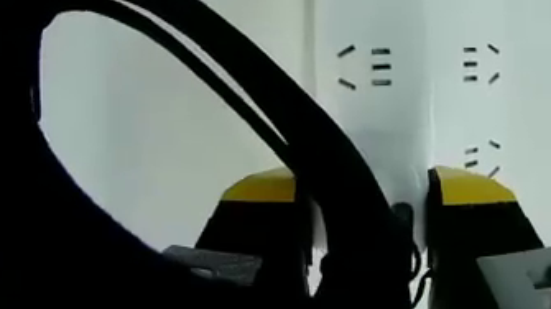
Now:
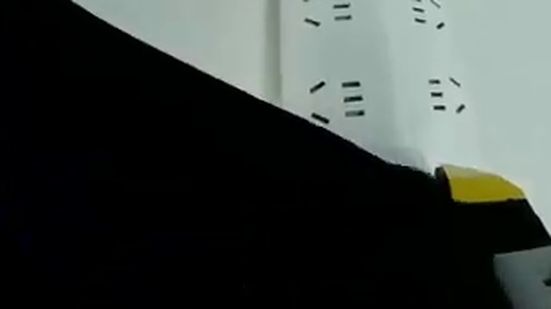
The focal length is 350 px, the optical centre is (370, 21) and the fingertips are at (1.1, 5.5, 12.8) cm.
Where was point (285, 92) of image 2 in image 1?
[316, 52]
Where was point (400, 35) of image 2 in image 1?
out of view
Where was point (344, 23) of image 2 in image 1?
out of view
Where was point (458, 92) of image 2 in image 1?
[494, 60]
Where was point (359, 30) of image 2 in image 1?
out of view
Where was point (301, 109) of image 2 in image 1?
[328, 73]
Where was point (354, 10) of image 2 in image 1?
out of view
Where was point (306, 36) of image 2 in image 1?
out of view
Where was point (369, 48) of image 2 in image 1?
[402, 12]
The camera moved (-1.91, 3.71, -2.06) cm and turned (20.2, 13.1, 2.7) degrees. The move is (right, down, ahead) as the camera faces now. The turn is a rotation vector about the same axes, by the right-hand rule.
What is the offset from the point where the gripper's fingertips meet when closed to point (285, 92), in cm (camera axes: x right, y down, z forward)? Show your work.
In image 1: (316, 52)
Lens distortion: small
Corrected for the turn = (316, 52) rotated by (-20.2, -13.1, -2.7) degrees = (223, 199)
Shift in y = 199 - 92 = 107 px
Pixels from centre = 199 - 21 = 178 px
Depth = (focal length * move down - pixels from centre * move ahead) / shift = (350 * 3.71 - 178 * (-2.06)) / 107 = (1298.5 - (-366.68)) / 107 = 1665.18 / 107 = 15.6 cm
Right of the camera ≈ -3.9 cm
Down from the camera ≈ 3.3 cm
Offset = (right, down, depth) - fingertips = (-3.9, 3.3, 15.6) - (1.1, 5.5, 12.8) = (-5.0, -2.2, 2.8) cm
Is that point where the fingertips would close? no
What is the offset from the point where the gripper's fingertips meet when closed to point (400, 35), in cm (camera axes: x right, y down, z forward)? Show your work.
In image 1: out of view, so can't triangulate
Depth by eye ≈ 16.8 cm
Right of the camera = (x - centre x) * depth / focal length = (400 - 370) * 16.8 / 350 = 1.4 cm
Down from the camera = (y - centre y) * depth / focal length = (35 - 21) * 16.8 / 350 = 0.7 cm
Offset = (right, down, depth) - fingertips = (1.4, 0.7, 16.8) - (1.1, 5.5, 12.8) = (0.3, -4.8, 4.0) cm
Is that point where the fingertips would close? no
